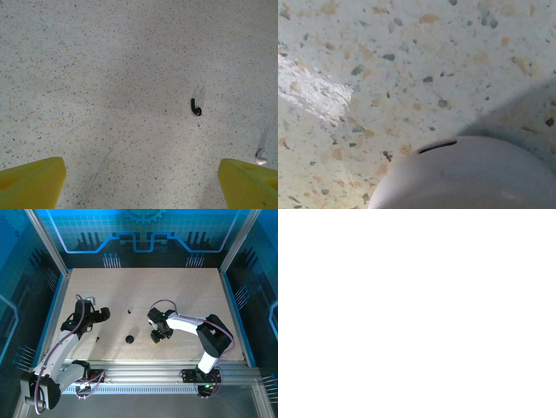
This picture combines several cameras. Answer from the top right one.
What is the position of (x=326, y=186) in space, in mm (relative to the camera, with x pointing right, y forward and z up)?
(-23, 95, -21)

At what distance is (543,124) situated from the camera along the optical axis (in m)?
0.080

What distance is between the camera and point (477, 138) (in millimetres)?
80

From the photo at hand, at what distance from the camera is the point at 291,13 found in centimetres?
8.2

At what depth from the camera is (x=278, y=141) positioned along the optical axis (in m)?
0.093

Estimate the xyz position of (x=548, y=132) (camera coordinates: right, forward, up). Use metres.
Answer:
(0.031, 0.080, -0.007)

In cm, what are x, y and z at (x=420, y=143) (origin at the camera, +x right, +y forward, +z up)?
(0.1, 8.7, -1.0)

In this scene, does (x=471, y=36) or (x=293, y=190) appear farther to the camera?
(x=293, y=190)

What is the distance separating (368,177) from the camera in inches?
3.63

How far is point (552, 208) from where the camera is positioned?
0.069m

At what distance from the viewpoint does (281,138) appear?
0.093 metres

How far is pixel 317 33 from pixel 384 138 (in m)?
0.028

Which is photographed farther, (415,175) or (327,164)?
(327,164)

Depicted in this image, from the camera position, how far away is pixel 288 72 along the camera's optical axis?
0.087 metres

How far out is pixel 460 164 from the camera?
0.072 metres

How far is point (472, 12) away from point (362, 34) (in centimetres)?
2.5

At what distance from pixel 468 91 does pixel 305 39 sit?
0.038 meters

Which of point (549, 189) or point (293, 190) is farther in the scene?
point (293, 190)

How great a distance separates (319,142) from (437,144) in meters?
0.030

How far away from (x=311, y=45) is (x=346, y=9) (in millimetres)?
12

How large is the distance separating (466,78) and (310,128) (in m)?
0.040
